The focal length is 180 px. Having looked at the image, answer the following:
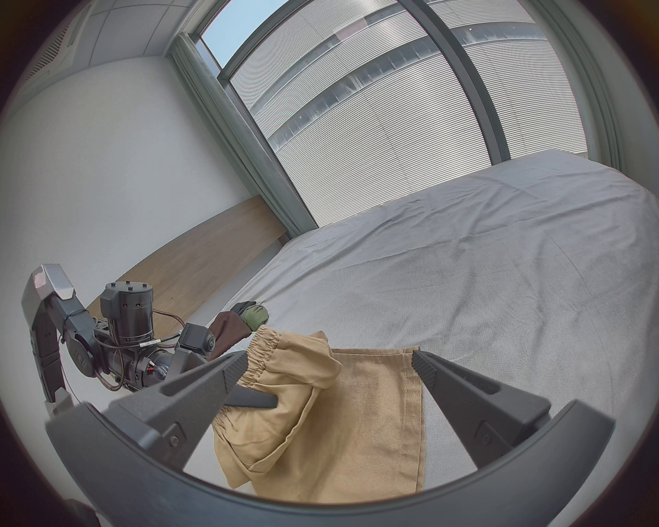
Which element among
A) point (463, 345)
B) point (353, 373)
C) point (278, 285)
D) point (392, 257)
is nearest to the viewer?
point (463, 345)

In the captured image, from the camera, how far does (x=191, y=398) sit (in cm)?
4.1

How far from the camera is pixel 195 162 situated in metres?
1.010

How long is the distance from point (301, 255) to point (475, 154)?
1.201 m

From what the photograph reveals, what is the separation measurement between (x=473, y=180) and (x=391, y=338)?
819 millimetres

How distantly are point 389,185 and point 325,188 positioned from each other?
17.92 inches

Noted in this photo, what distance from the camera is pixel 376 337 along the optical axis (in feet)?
0.963

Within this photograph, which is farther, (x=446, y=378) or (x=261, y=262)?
(x=261, y=262)

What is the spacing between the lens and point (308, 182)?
1.280m

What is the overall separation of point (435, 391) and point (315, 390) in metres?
0.137

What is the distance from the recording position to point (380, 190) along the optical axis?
3.649 feet

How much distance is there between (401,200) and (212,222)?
1.159 meters

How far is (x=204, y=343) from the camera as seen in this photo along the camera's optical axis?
0.166 meters

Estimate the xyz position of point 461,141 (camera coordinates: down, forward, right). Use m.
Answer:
(-0.716, 0.761, 0.773)

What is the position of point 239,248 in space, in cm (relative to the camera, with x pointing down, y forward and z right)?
(-10.2, 112.3, -60.3)

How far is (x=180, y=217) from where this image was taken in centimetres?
89.1

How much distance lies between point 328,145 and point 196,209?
98.7 centimetres

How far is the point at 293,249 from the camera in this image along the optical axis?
115.8 cm

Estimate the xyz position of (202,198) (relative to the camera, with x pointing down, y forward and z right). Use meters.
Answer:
(-0.449, 1.034, -0.878)

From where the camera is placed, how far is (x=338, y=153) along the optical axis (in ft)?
3.544

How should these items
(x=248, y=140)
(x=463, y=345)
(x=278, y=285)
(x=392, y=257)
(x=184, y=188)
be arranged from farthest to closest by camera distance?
(x=248, y=140)
(x=184, y=188)
(x=278, y=285)
(x=392, y=257)
(x=463, y=345)

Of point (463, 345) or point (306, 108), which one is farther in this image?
point (306, 108)

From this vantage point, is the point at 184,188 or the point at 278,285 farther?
the point at 184,188
